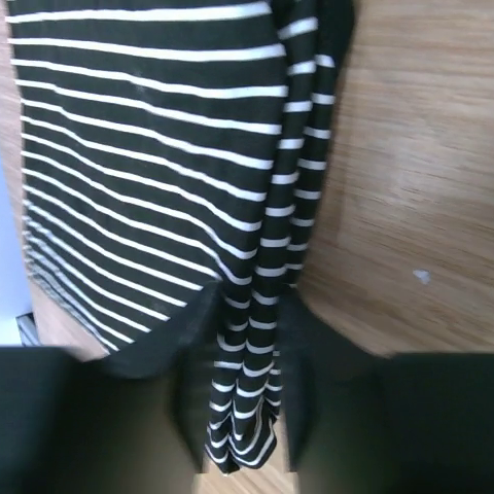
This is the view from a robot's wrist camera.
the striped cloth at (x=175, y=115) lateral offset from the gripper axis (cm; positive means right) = -2.4
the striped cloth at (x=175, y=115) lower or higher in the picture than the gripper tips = higher
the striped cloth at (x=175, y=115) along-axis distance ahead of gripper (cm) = 4.0
